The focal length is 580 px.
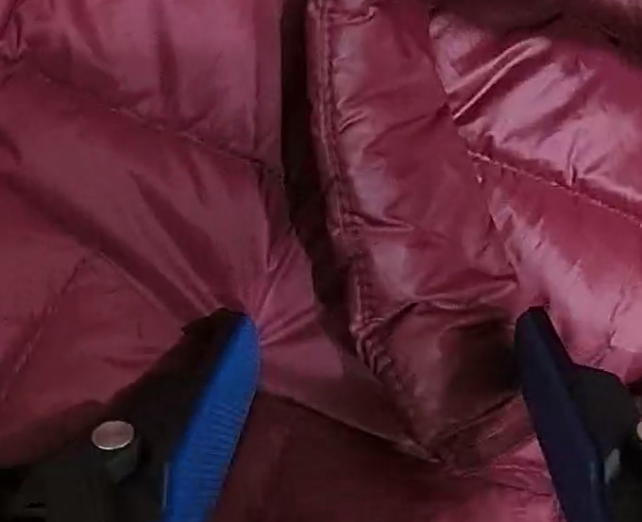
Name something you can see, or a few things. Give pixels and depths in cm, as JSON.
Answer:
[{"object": "maroon quilted puffer jacket", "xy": [8, 85], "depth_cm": 9.7}]

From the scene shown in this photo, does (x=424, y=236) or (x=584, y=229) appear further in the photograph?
(x=584, y=229)

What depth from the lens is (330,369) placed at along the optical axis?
12.1 centimetres

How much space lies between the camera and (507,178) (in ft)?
0.480

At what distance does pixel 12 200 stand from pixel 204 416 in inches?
2.04

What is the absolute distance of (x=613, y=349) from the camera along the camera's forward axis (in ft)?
0.497

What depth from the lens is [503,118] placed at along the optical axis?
146 mm

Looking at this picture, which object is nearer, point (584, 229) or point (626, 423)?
point (626, 423)

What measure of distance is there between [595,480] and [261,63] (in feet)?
0.323

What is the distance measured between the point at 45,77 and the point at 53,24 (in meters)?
0.011

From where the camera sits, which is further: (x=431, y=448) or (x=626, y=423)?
(x=431, y=448)

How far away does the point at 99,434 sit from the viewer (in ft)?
0.262

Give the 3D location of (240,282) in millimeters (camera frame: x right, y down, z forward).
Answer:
(-16, 4, 113)

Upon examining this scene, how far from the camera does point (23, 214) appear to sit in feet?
0.317

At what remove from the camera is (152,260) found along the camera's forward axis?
0.106m

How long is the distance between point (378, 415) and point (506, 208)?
0.062 meters

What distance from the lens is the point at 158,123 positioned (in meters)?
0.109

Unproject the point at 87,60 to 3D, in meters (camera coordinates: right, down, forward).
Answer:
(-0.047, -0.037, 0.103)
